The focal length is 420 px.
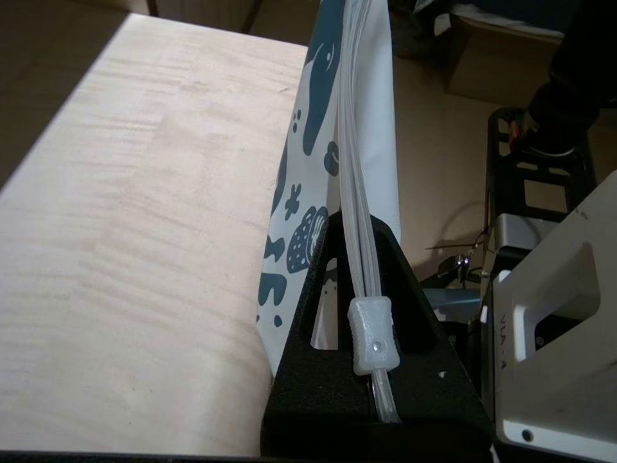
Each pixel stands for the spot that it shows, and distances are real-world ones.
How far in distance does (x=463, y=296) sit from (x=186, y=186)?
69.3cm

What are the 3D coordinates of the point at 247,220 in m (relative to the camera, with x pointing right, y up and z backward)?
(-0.044, 0.007, -0.299)

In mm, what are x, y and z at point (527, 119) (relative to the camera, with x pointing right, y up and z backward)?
(311, 158, -584)

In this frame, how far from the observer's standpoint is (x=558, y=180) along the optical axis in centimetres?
59.5

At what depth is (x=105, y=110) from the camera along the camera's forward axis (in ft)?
1.123

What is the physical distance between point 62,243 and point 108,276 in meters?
0.042

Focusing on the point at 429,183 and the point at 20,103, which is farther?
the point at 429,183

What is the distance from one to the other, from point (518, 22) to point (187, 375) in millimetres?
1359

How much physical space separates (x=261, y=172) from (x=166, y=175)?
0.071 metres

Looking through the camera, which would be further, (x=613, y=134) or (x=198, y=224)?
(x=613, y=134)

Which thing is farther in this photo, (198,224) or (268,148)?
(268,148)

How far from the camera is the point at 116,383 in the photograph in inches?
9.20

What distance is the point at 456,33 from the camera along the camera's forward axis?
1.434 m

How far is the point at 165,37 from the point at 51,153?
161 millimetres

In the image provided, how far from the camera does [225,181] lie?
31.5 centimetres

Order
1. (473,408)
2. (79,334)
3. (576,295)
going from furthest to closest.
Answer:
(576,295) → (79,334) → (473,408)

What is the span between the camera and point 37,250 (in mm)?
272

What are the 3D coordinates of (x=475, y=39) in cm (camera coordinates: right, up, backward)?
(53.3, 61.1, -131.6)

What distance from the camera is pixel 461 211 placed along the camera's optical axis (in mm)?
1255

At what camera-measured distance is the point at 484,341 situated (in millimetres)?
499

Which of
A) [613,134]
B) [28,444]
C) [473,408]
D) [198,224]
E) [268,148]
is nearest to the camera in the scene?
[473,408]

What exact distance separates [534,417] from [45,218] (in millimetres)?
451

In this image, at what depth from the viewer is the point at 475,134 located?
1434mm
